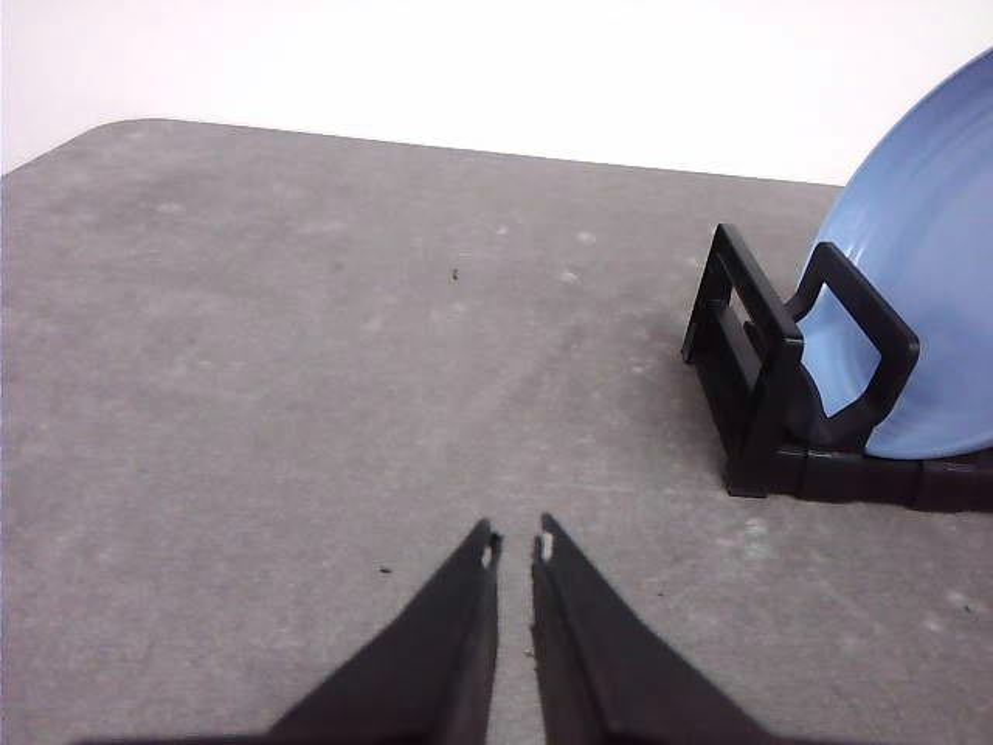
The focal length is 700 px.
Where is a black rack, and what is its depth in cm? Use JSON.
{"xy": [784, 446], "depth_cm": 30.8}
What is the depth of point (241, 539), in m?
0.263
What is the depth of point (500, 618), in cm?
24.4
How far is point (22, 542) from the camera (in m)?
0.253
